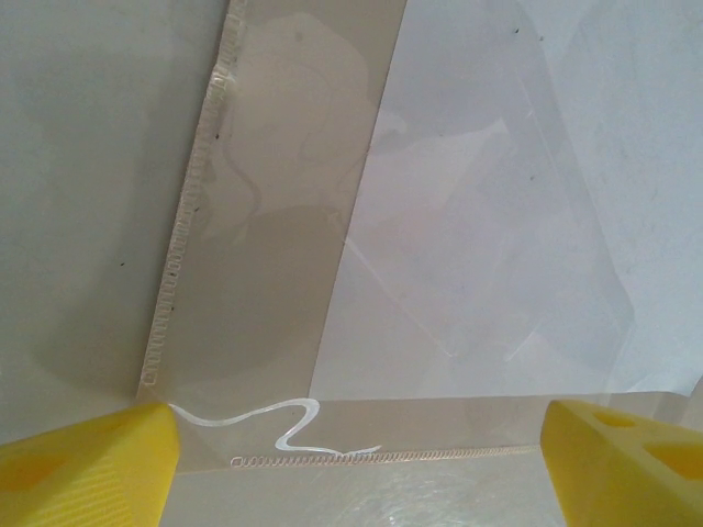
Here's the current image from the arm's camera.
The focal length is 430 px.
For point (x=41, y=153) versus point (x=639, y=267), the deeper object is point (x=639, y=267).
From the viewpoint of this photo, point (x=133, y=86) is 8 centimetres away.
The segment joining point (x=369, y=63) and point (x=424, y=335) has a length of 8 centimetres.
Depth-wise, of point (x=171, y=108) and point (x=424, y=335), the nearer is point (x=171, y=108).
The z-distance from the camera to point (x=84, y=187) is 9 centimetres.
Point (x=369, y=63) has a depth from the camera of 10 centimetres.
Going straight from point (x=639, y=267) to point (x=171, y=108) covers 18 centimetres.
